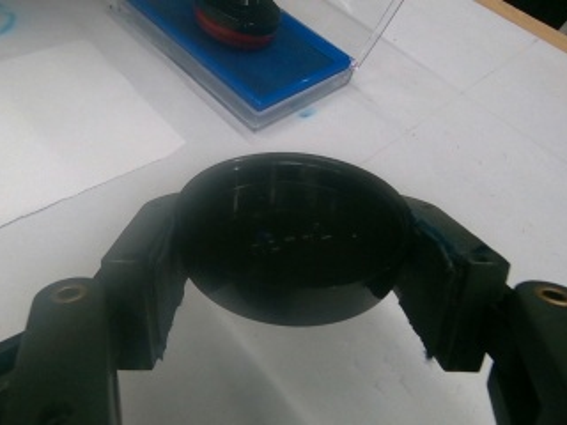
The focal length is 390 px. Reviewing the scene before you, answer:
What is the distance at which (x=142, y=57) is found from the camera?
227 mm

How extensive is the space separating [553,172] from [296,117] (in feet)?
0.537

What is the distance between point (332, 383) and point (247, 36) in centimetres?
18.8

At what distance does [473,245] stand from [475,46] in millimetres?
310

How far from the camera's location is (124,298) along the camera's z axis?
0.222 ft

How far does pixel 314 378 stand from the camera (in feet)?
0.468

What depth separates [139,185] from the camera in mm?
174

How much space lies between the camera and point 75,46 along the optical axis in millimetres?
220

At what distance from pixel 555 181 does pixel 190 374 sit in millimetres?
239

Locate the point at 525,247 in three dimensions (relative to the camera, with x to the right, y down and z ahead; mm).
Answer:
(124, 18, 207)

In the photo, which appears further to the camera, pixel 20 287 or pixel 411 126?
pixel 411 126

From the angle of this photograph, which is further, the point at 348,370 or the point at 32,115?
the point at 32,115

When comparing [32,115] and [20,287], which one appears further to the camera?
[32,115]

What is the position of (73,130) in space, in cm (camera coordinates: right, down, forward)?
(-10.5, -4.1, 18.4)

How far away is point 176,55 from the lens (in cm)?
22.5

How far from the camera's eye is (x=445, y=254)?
0.078 metres

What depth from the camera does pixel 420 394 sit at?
0.490 ft

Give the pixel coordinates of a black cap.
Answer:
(287, 234)
